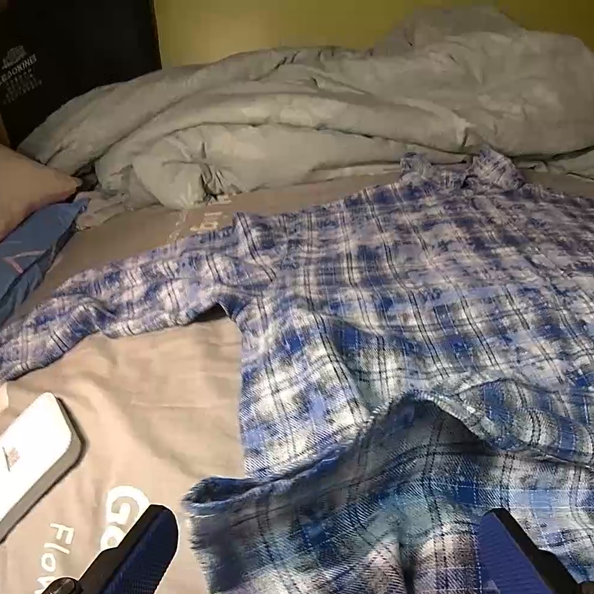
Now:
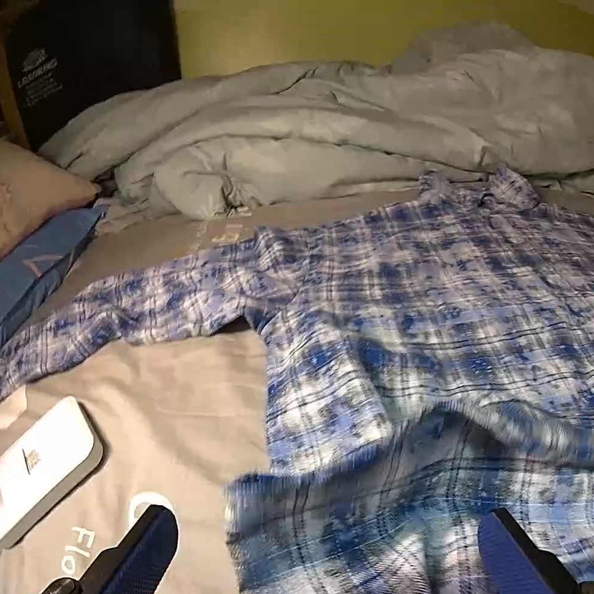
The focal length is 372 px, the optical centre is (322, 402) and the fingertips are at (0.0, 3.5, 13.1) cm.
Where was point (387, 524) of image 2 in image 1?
[359, 513]
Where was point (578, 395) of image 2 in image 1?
[564, 377]
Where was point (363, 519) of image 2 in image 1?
[333, 511]
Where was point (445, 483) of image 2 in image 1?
[420, 468]
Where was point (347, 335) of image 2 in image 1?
[322, 319]
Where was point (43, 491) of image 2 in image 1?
[23, 489]
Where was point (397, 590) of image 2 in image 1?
[370, 584]
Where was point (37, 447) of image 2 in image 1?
[17, 445]
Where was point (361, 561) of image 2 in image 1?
[333, 554]
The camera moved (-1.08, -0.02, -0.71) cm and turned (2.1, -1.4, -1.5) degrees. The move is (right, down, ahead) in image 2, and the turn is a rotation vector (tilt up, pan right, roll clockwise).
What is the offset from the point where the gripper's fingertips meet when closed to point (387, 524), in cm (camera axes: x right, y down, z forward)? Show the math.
In image 1: (359, 513)
Lens distortion: too large to triangulate
Depth by eye ≈ 16.7 cm
Right of the camera ≈ 3.1 cm
Down from the camera ≈ 5.7 cm
Offset = (right, down, depth) - fingertips = (3.1, 5.7, 16.7) - (0.0, 3.5, 13.1) = (3.1, 2.2, 3.6) cm
Between the fingers? no
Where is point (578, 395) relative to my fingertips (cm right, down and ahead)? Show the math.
In image 1: (564, 377)
Lens distortion: too large to triangulate
Depth by eye ≈ 22.7 cm
Right of the camera ≈ 18.9 cm
Down from the camera ≈ -0.5 cm
Offset = (right, down, depth) - fingertips = (18.9, -0.5, 22.7) - (0.0, 3.5, 13.1) = (18.9, -4.0, 9.6) cm
Between the fingers? no
